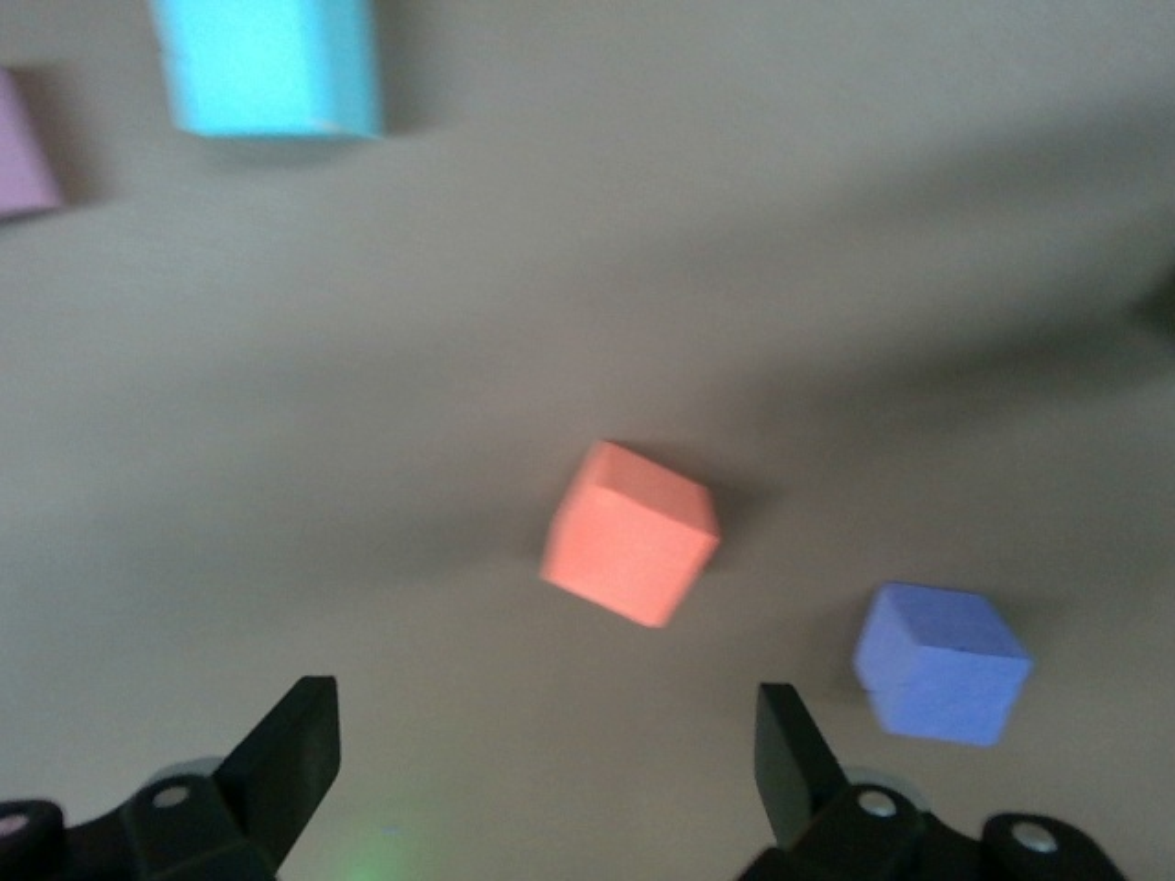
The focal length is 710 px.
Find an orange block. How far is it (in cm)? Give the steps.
Location: (634, 531)
Edges: (599, 604), (667, 468)
Apparent size = √((667 − 599)² + (604 − 468)²) = 152 px
Real size ≈ 8.1 cm
Distance from the camera = focal length × real size / apparent size = 710 × 8.1 / 152 = 37.8 cm
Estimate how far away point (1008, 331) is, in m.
0.36
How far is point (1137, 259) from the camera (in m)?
0.34
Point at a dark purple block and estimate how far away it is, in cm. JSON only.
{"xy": [39, 197], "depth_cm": 34.0}
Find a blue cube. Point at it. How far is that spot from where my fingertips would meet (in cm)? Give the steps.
Where the fingertips would meet: pixel (548, 717), depth ≈ 16.4 cm
Blue cube: pixel (940, 661), depth ≈ 36.3 cm
Ahead = object depth − fingertip depth = 36.3 − 16.4 = 19.9 cm
Right of the fingertips ≈ 18.9 cm
Down from the fingertips ≈ 4.7 cm
Distance = √(ahead² + right² + down²) = √(19.9² + 18.9² + 4.7²) = 27.8 cm
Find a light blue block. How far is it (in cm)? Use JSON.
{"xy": [259, 68], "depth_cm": 27.8}
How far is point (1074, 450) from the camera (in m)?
0.38
